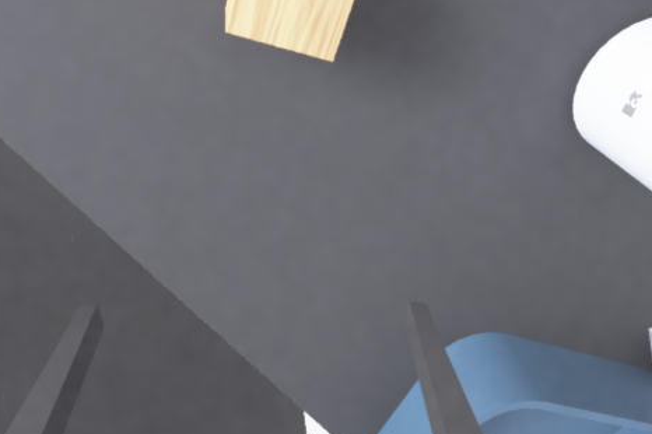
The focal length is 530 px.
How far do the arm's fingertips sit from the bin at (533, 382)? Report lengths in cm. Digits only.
26.2
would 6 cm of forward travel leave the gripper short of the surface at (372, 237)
Yes
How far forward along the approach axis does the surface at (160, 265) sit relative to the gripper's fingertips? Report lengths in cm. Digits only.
13.1
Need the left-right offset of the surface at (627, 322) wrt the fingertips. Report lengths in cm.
25.5 right
